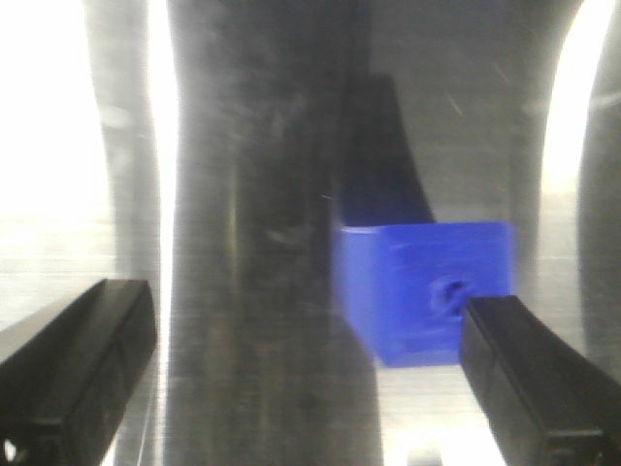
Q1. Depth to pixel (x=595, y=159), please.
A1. 22.9cm

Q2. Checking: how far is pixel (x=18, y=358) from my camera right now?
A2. 8.4cm

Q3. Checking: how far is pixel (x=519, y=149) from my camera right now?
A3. 23.1cm

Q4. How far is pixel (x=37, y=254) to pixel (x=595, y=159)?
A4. 26.0cm

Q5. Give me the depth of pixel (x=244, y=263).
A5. 22.8cm

